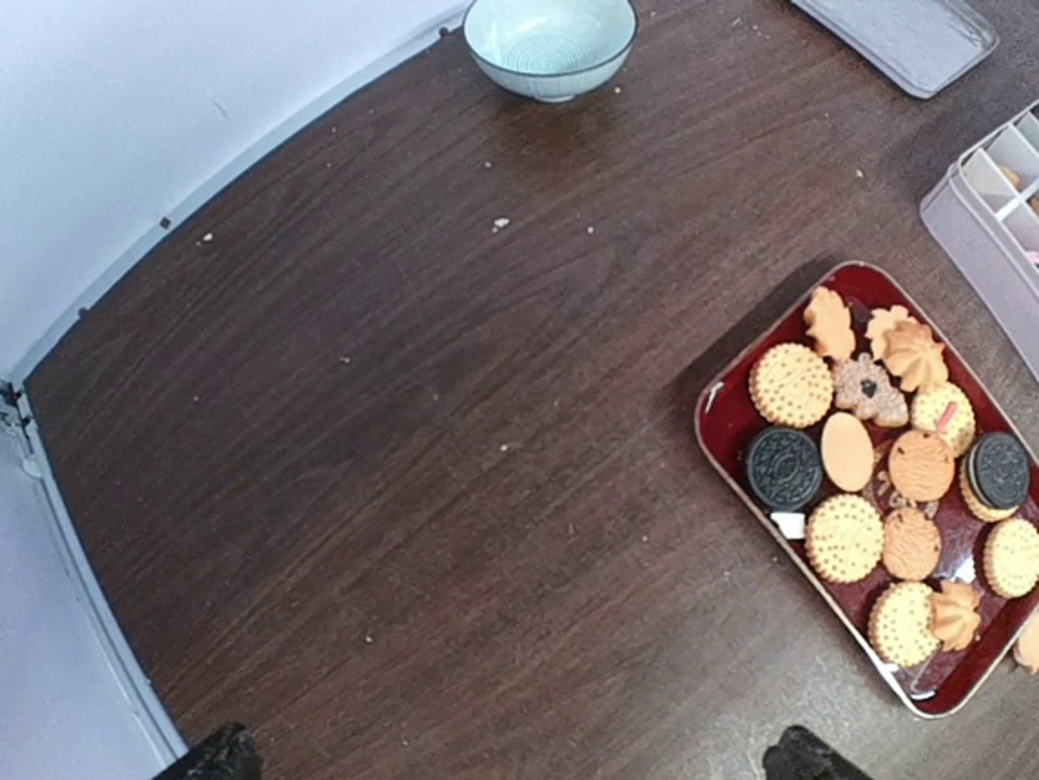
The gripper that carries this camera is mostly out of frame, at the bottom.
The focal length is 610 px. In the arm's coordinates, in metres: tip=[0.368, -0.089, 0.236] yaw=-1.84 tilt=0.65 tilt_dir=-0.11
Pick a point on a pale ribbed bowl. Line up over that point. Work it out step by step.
Pale ribbed bowl: pixel (546, 49)
Going straight down, the gripper lands at: (563, 646)
Error right in the image ≈ -0.001 m
Error up in the image ≈ 0.383 m
Image right, in the arm's axes = (cos(yaw), sin(yaw)) = (cos(-1.84), sin(-1.84)) = (-0.266, -0.964)
Image up, in the arm's axes = (-sin(yaw), cos(yaw)) = (0.964, -0.266)
Move = error right × image right + error up × image up = -0.001 × (-0.266, -0.964) + 0.383 × (0.964, -0.266) = (0.369, -0.101) m
Goal = tip + move = (0.368, -0.089) + (0.369, -0.101) = (0.737, -0.190) m
Distance to move = √(0.369² + (-0.101)²) = 0.383 m
Lined up before the move (within 0.02 m)? 0.383 ≥ 0.02, so no
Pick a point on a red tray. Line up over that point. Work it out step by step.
Red tray: pixel (936, 688)
Going straight down, the gripper lands at: (563, 646)
Error right in the image ≈ 0.221 m
Error up in the image ≈ -0.040 m
Image right, in the arm's axes = (cos(yaw), sin(yaw)) = (cos(-1.84), sin(-1.84)) = (-0.266, -0.964)
Image up, in the arm's axes = (-sin(yaw), cos(yaw)) = (0.964, -0.266)
Move = error right × image right + error up × image up = 0.221 × (-0.266, -0.964) + (-0.040) × (0.964, -0.266) = (-0.097, -0.202) m
Goal = tip + move = (0.368, -0.089) + (-0.097, -0.202) = (0.271, -0.291) m
Distance to move = √((-0.097)² + (-0.202)²) = 0.224 m
Lined up before the move (within 0.02 m)? 0.224 ≥ 0.02, so no
